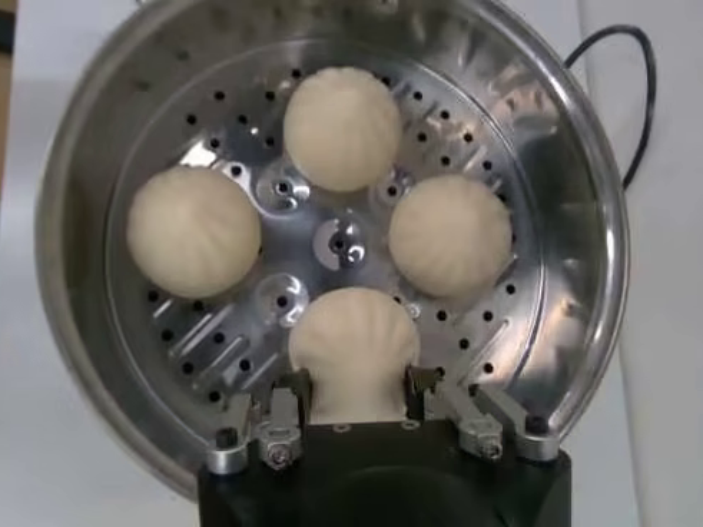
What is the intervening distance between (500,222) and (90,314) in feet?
0.754

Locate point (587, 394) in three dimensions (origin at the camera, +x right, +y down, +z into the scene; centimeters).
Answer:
(12.6, 7.0, 25.5)

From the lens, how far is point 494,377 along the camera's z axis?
0.300 m

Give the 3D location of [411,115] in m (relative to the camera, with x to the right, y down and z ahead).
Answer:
(0.041, -0.101, 0.325)

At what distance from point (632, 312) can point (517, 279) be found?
0.246m

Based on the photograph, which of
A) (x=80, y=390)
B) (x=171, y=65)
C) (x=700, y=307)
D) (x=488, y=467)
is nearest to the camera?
(x=488, y=467)

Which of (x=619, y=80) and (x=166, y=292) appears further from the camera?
(x=619, y=80)

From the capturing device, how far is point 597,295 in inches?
10.41

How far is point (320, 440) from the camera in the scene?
6.23 inches

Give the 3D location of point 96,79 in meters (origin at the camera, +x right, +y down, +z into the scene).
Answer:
(-0.124, -0.089, 0.224)

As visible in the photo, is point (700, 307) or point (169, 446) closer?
point (169, 446)

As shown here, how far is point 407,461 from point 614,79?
1.658 feet

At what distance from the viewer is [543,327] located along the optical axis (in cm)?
29.6

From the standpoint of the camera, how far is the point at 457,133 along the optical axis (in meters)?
0.323

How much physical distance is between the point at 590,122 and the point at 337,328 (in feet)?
0.600

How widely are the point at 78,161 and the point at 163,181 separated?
44 mm

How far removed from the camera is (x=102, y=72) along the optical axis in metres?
0.225

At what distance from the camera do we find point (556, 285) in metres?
0.296

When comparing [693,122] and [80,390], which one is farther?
[693,122]

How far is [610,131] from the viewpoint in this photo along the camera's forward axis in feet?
1.660

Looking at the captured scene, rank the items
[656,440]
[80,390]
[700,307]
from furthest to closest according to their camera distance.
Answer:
[656,440] → [700,307] → [80,390]

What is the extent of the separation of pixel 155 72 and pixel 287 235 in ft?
0.391

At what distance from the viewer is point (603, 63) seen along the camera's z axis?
0.516 meters
